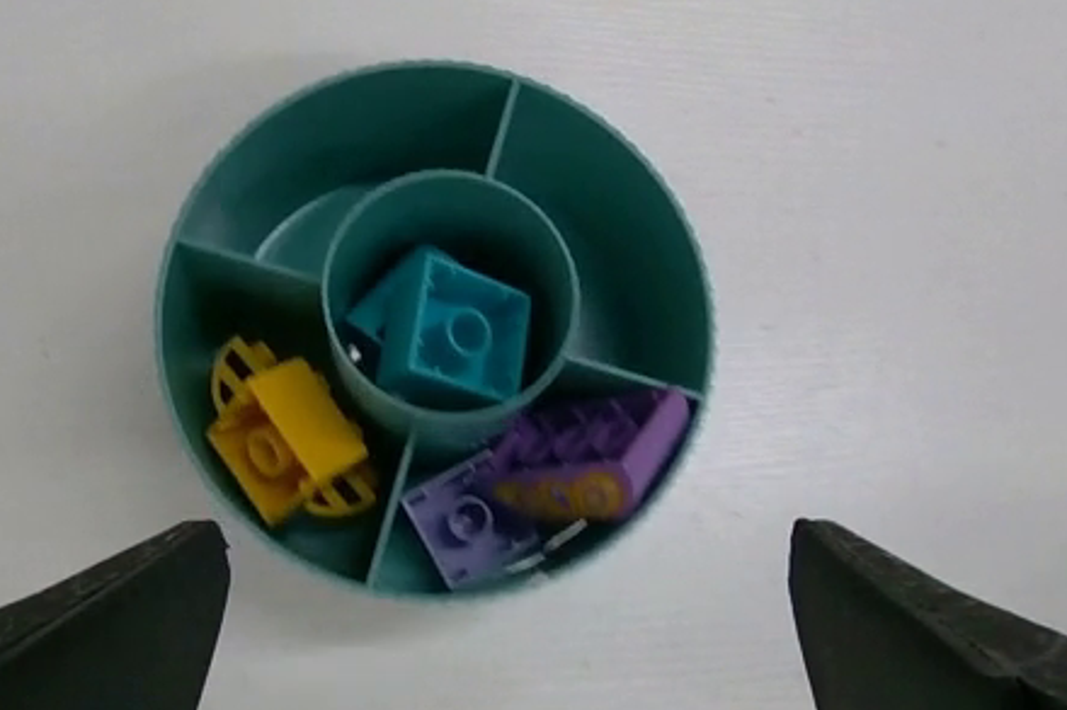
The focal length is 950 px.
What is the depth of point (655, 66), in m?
0.381
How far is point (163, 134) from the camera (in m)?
0.344
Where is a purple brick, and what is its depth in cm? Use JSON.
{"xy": [588, 459], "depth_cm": 26.2}
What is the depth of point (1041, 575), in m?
0.374
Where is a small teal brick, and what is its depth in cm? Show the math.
Position in the image: (452, 352)
Endpoints: (387, 323), (527, 337)
Apparent span = √((527 − 387)² + (337 − 323)²) = 141 px
Real span ≈ 3.6 cm
Distance from the camera = focal length × real span / apparent span = 950 × 3.6 / 141 = 24.3 cm
